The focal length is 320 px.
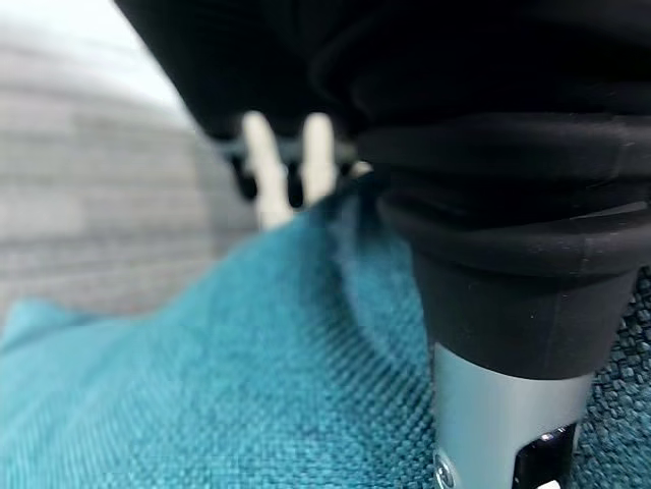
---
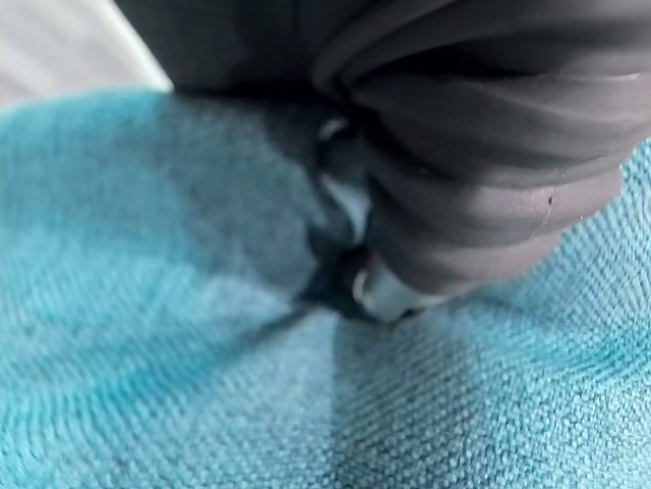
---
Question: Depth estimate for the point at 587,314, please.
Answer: 8.9 cm

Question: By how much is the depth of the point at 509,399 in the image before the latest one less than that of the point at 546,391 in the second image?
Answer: 2.2 cm

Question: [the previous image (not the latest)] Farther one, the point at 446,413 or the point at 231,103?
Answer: The point at 231,103

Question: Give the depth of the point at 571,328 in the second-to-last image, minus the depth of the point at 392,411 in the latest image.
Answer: -2.7 cm

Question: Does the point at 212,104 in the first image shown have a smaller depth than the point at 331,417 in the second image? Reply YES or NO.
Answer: NO

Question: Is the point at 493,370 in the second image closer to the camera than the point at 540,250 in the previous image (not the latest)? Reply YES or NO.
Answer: NO

